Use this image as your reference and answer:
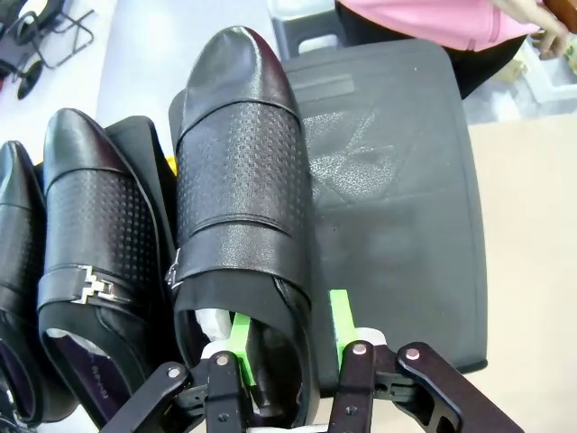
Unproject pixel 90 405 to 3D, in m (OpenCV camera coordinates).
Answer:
(-0.148, 0.136, 0.183)

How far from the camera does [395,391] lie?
92 millimetres

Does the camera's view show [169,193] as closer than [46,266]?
No

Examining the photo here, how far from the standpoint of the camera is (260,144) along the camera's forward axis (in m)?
0.14

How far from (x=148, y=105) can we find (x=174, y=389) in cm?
165.6

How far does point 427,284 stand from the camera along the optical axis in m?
0.21

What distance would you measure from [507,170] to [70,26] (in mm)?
2873

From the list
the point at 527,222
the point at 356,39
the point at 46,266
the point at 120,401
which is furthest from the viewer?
the point at 356,39

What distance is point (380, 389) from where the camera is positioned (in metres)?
0.09

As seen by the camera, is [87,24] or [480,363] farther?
[87,24]

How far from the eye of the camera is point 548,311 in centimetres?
25.3

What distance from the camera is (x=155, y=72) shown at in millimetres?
1493

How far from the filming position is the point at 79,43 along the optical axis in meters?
1.72

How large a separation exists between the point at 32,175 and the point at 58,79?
221.9 cm

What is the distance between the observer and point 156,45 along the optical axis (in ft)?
5.04

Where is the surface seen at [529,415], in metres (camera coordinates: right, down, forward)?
(0.257, 0.208, 0.237)

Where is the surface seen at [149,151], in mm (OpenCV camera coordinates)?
(-110, -55, 234)

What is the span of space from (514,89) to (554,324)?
1.31 meters

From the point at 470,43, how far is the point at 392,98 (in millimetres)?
273

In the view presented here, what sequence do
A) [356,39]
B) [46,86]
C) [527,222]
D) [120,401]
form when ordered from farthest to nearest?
1. [46,86]
2. [356,39]
3. [527,222]
4. [120,401]

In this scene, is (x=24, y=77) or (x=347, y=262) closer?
(x=347, y=262)

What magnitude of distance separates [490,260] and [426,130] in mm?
161

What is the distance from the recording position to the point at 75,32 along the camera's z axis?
1.77 meters
